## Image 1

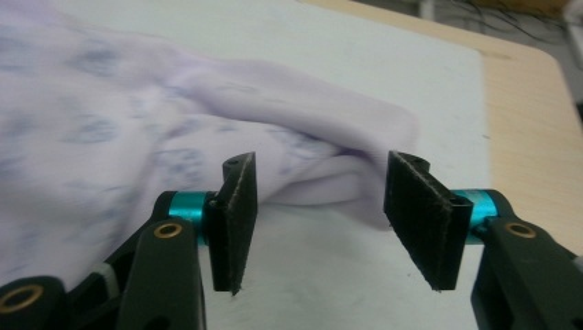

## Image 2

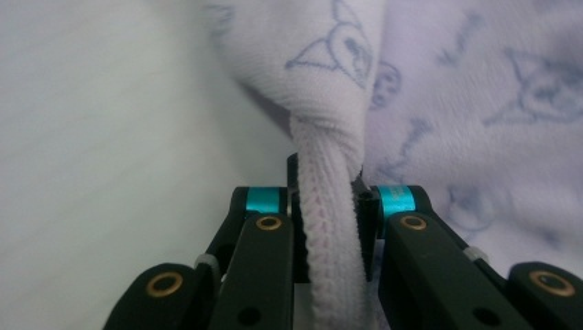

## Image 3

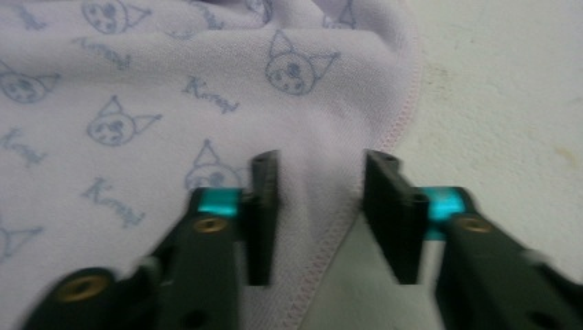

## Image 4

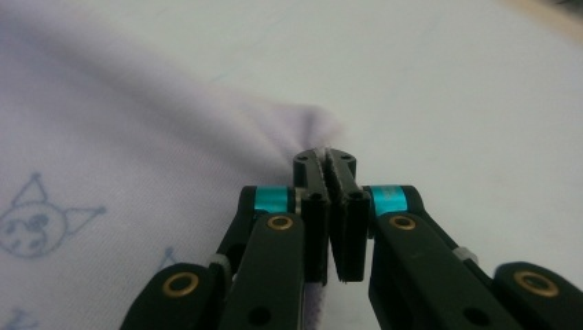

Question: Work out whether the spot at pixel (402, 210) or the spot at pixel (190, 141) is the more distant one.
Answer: The spot at pixel (190, 141) is deeper.

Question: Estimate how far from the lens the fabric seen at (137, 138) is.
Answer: Depth: 11.8 centimetres.

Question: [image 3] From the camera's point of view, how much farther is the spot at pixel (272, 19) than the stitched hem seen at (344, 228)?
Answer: Just about 7.0 centimetres.

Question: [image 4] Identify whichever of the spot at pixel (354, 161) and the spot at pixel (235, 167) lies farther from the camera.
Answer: The spot at pixel (235, 167) is further.

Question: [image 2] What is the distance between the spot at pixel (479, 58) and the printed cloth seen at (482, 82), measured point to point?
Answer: It comes to 1.6 centimetres.

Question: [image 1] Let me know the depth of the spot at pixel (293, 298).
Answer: About 14.9 centimetres from the camera.

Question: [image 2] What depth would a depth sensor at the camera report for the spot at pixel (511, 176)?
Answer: About 12.2 centimetres.

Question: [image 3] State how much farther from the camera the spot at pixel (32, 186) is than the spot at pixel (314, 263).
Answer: It's 2.2 centimetres farther away.

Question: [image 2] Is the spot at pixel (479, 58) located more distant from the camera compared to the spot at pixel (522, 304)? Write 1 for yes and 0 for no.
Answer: 1

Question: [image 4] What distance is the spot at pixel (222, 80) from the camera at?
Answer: Estimated at 13.6 centimetres.

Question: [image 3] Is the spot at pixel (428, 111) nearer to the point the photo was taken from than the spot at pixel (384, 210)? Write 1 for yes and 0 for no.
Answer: 0

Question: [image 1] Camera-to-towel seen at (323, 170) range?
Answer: Approximately 16.5 centimetres.

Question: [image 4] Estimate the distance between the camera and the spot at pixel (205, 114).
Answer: About 12.8 centimetres.

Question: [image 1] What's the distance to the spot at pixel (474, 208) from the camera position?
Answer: 7.6 centimetres or so.

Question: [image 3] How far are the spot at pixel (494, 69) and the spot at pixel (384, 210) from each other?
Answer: 11.0 centimetres

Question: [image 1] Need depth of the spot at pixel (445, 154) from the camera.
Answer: About 21.5 centimetres.

